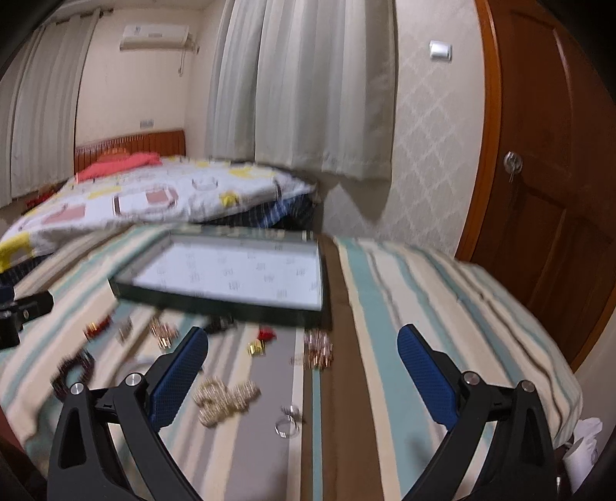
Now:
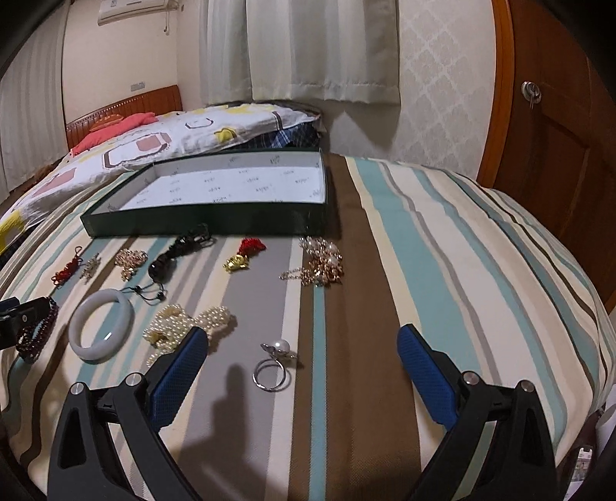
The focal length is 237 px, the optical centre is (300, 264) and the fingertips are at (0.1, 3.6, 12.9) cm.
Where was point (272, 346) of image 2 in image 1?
[287, 408]
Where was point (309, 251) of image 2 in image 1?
[309, 343]
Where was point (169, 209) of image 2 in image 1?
[194, 296]
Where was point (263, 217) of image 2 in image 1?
[272, 311]
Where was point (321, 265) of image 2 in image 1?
[318, 355]
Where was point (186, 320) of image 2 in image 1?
[225, 391]
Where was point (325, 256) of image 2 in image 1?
[321, 348]
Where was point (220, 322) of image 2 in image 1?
[249, 392]
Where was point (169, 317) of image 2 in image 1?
[210, 386]
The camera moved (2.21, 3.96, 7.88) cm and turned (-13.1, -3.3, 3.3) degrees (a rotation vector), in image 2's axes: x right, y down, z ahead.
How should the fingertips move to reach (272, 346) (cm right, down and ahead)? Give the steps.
Match in image 1: (287, 408)
Lens distortion: significant, but it mostly cancels in the depth
Corrected for the turn = (287, 408) rotated by (13.1, 3.3, -3.3) degrees = (307, 342)
Disparity in x = 307 - 272 = 35 px
Pixels from centre = 307 - 300 = 7 px
Depth = (focal length * move right - pixels from centre * move ahead) / disparity = (237 * 2.21 - 7 * 7.88) / 35 = (523.77 - 55.16) / 35 = 468.61 / 35 = 13.4 cm
Right of the camera ~ -1.7 cm
Down from the camera ~ 4.9 cm
Offset = (right, down, depth) - fingertips = (-1.7, 4.9, 13.4) - (0.1, 3.6, 12.9) = (-1.8, 1.3, 0.5) cm
Between the fingers? maybe
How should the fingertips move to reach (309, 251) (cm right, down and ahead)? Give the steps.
Match in image 1: (309, 343)
Lens distortion: too large to triangulate
Depth ~ 19.1 cm
Right of the camera = (x - centre x) * depth / focal length = (309 - 300) * 19.1 / 237 = 0.7 cm
Down from the camera = (y - centre y) * depth / focal length = (251 - 264) * 19.1 / 237 = -1.0 cm
Offset = (right, down, depth) - fingertips = (0.7, -1.0, 19.1) - (0.1, 3.6, 12.9) = (0.6, -4.6, 6.2) cm
Between the fingers? no
